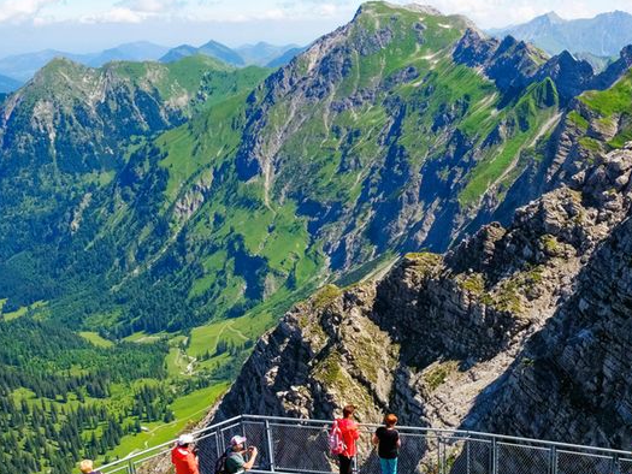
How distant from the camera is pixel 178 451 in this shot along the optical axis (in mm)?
24325

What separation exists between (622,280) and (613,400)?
11174 millimetres

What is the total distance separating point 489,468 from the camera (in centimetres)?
2636

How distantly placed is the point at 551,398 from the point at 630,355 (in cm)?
944

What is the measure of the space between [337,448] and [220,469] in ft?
14.1

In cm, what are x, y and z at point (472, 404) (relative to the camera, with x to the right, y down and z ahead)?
(1823, 1956, 7459)

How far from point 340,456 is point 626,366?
39.0 metres

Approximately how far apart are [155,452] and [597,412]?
42939mm

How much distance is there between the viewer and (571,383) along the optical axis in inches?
2341

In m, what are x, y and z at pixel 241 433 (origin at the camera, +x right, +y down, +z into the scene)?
(-3.06, 8.43, 28.96)

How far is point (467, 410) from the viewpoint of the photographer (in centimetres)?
7413

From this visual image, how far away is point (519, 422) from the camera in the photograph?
63.4 metres

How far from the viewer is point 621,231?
2447 inches

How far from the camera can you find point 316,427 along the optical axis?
29.0 metres

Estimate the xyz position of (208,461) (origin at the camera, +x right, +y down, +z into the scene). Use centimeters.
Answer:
(-530, 1149, 3487)

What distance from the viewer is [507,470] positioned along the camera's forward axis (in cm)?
2690

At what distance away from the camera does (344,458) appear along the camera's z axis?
25.4 meters

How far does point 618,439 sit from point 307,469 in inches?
1350
